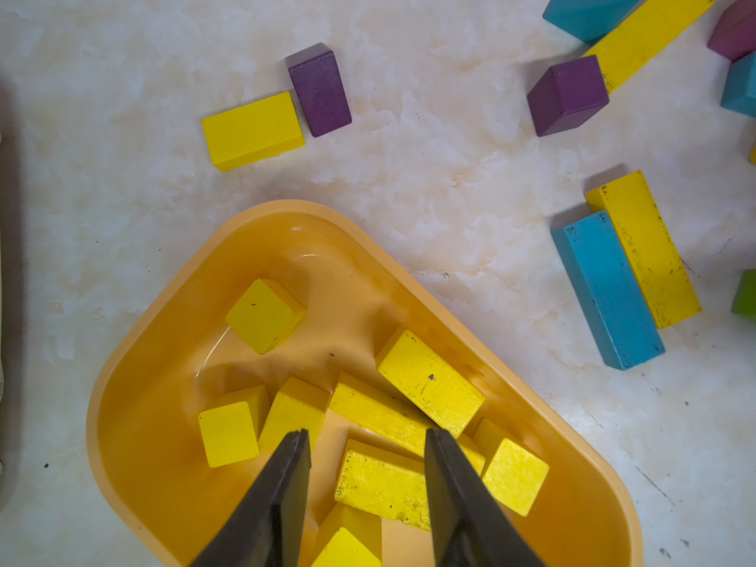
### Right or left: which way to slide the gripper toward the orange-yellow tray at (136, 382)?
Left

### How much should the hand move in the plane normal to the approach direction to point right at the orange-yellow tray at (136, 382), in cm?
11.6 cm left, then 3.3 cm down

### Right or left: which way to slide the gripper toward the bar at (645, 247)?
Right

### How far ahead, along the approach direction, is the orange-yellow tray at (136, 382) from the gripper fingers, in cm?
5.9 cm

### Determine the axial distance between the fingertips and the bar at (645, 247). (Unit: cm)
12.0 cm

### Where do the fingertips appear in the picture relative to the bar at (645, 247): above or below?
Below

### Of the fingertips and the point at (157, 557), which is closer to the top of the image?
The fingertips

